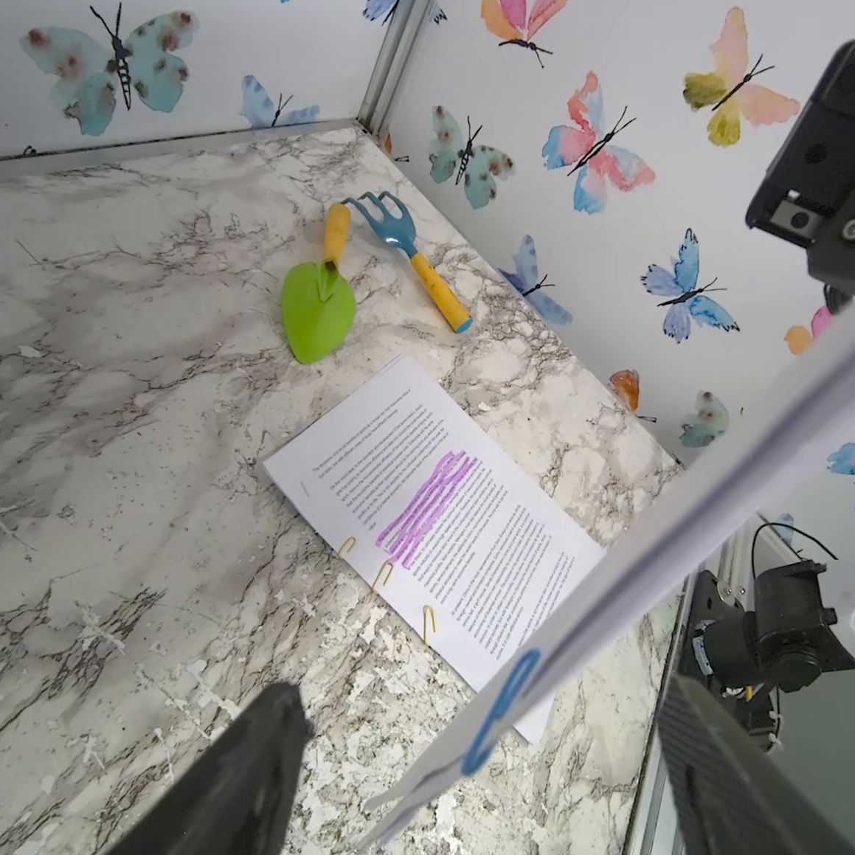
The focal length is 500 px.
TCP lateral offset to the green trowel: Left by 14.5 cm
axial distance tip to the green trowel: 40.9 cm
